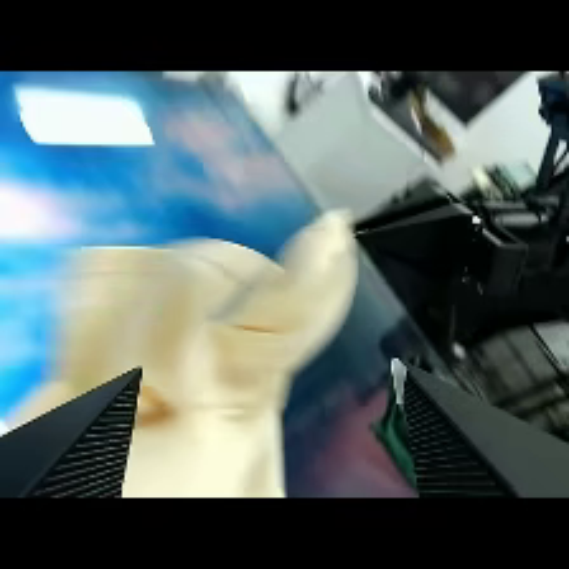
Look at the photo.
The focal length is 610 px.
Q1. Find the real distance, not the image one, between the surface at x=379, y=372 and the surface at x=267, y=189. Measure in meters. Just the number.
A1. 0.378

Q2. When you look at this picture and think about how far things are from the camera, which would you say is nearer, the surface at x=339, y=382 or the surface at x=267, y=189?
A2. surface at x=339, y=382

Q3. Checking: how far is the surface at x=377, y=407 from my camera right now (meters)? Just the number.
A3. 0.951

